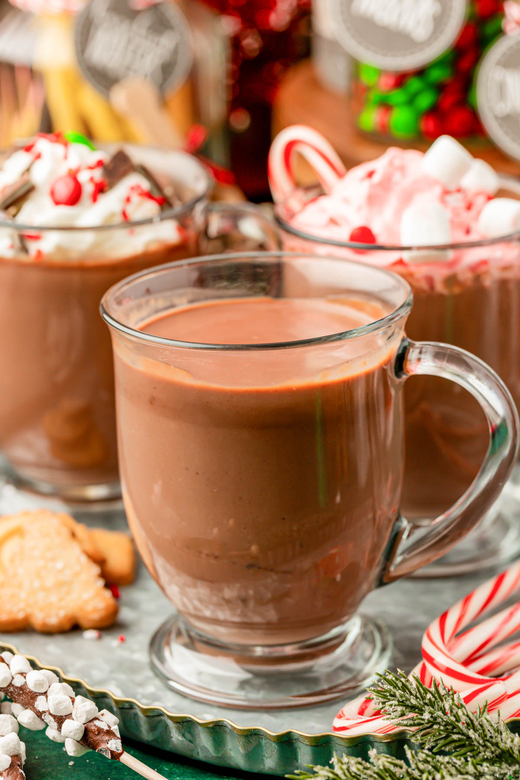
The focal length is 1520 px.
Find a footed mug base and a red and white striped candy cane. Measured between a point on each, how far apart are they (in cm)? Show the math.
Footed mug base: pixel (269, 666), depth ≈ 45.2 cm
Red and white striped candy cane: pixel (310, 154), depth ≈ 55.0 cm
Offset across the image ≈ 16.9 cm
Depth offset = 55.0 - 45.2 = 9.8 cm
Straight-line distance = √(offset across the image² + depth offset²) = √(16.9² + 9.8²) = 19.5 cm
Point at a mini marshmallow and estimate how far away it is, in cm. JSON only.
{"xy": [426, 231], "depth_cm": 48.8}
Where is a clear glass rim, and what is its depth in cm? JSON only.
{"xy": [256, 347], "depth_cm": 40.6}
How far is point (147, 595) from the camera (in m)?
0.497
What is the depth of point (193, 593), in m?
0.445
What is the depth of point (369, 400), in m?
0.431
